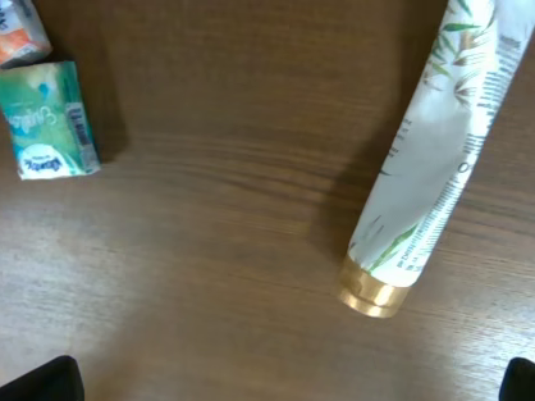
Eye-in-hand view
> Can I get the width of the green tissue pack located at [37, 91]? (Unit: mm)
50 millimeters
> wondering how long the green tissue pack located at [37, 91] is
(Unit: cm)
7.3 centimeters
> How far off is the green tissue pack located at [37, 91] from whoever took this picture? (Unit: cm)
26.6 centimeters
